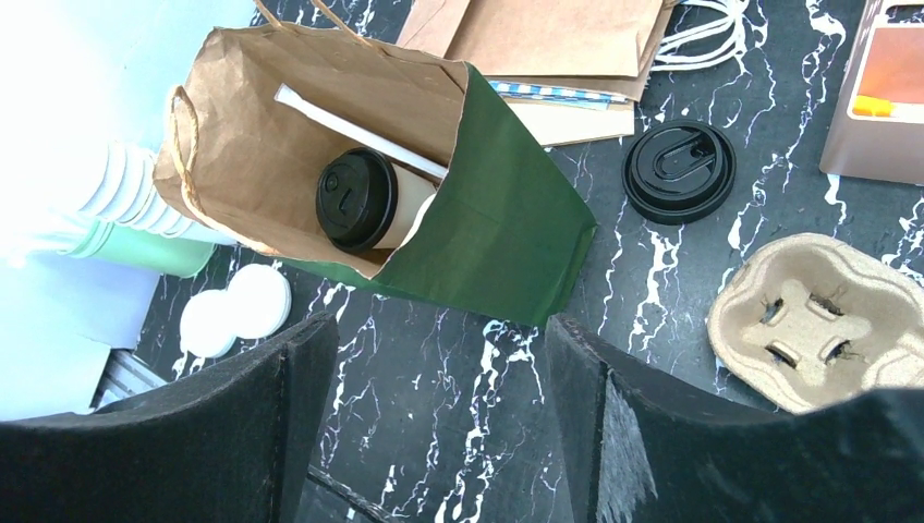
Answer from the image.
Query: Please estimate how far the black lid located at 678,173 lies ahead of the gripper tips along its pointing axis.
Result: about 22.0 centimetres
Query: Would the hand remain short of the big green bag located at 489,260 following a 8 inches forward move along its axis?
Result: no
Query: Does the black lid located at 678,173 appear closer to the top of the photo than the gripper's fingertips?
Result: yes
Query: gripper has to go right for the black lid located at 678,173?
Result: yes
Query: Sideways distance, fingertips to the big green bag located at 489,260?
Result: 2.5 centimetres to the right
